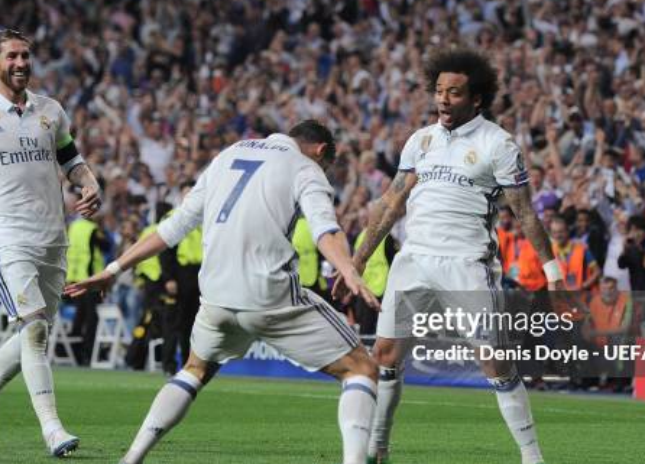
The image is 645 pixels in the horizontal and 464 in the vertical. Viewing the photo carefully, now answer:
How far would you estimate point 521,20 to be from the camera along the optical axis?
2660 centimetres

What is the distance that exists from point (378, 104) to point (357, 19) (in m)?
4.39

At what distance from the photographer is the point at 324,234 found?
8.35m

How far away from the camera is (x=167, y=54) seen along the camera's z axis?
32.3 meters

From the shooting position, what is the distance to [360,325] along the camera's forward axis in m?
22.5

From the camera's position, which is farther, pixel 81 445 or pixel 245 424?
pixel 245 424

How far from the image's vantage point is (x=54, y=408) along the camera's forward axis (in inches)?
438

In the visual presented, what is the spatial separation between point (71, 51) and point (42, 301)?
23509 millimetres

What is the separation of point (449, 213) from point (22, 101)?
133 inches

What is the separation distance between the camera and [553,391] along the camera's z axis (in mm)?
20205

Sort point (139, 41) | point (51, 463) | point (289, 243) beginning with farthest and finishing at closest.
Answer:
1. point (139, 41)
2. point (51, 463)
3. point (289, 243)

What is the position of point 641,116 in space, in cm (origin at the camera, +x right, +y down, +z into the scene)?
(423, -153, 2212)

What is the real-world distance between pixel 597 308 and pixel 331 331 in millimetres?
11086

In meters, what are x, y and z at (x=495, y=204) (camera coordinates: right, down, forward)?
(1.04, -0.17, 10.05)

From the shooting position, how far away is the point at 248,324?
8.70 m

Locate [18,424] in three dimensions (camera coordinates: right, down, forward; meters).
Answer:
(-2.53, 1.60, 13.86)

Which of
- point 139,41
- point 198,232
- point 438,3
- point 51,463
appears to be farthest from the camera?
point 139,41

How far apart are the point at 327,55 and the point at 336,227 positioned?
829 inches

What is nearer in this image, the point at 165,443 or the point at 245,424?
the point at 165,443

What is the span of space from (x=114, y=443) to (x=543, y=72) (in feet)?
44.5

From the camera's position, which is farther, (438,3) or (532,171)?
(438,3)

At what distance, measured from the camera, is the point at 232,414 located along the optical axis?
15.6 meters

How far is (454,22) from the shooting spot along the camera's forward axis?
27188mm
